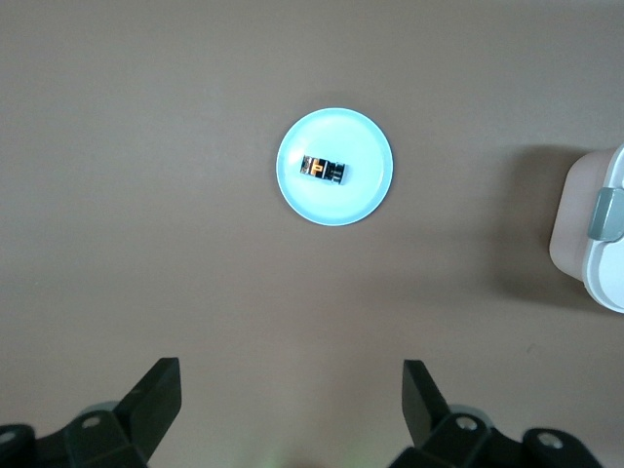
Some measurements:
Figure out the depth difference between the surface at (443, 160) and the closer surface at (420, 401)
19.1 in.

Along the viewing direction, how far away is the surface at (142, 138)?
24.8 in.

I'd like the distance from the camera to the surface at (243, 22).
23.5 in.

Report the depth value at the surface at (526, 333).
25.2 in.

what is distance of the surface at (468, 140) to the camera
23.7 in.

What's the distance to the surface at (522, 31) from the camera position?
22.6 in.

